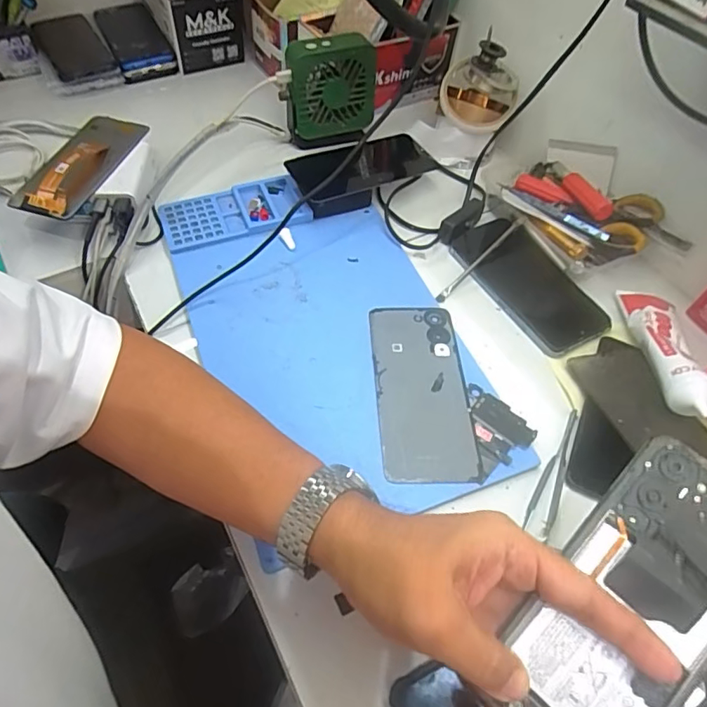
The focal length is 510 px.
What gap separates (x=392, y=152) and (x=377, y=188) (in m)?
0.24

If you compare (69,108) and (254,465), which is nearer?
(254,465)

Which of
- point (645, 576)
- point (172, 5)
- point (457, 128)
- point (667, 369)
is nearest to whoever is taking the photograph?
point (645, 576)

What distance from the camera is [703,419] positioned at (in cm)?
40.1

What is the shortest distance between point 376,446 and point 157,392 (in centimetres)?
16.5

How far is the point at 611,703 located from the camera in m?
0.26

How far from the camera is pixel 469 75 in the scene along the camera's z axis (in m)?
0.53

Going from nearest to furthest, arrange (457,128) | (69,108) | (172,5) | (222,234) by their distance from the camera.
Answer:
(222,234) < (457,128) < (172,5) < (69,108)

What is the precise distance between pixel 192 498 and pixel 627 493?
0.25 meters

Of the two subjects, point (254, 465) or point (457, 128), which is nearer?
point (254, 465)

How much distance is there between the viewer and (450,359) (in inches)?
17.21

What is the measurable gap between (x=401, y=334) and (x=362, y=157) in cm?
34.7

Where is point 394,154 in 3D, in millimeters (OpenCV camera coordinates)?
(59, -289, 734)

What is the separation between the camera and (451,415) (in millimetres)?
407

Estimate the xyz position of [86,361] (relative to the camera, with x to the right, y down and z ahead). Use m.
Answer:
(-0.178, 0.005, 0.329)

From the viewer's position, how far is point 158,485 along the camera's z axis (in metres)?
0.34

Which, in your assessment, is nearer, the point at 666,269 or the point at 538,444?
the point at 538,444

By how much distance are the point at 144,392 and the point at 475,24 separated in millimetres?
638

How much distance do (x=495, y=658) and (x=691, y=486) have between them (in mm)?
134

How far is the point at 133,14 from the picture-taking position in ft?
2.36

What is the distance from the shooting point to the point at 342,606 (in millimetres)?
335

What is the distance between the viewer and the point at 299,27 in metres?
0.57

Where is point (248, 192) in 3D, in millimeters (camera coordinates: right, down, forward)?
(-112, -171, 527)
